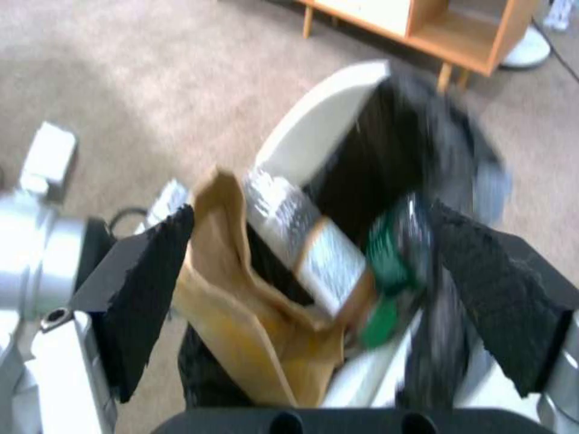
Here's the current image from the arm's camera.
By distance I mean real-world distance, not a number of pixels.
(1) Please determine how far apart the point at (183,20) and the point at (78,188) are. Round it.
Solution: 1.1 m.
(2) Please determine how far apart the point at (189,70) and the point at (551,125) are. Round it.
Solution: 1.4 m.
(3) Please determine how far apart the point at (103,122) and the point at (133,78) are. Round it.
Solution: 0.3 m.
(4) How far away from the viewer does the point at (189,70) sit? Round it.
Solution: 1.3 m.
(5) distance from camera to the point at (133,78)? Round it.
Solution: 1.3 m.
